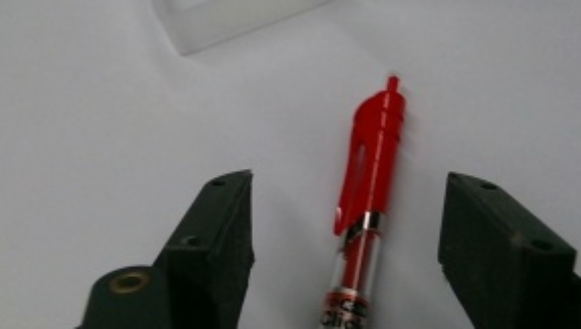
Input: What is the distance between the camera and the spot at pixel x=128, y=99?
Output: The distance between the camera and the spot at pixel x=128, y=99 comes out to 17.2 cm.
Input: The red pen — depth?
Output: The camera is separated from the red pen by 12.1 cm.
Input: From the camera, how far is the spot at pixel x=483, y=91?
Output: From the viewpoint of this photo, the spot at pixel x=483, y=91 is 15.0 cm away.
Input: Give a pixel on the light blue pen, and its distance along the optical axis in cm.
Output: I'd need a view that shows the light blue pen, and this one doesn't.
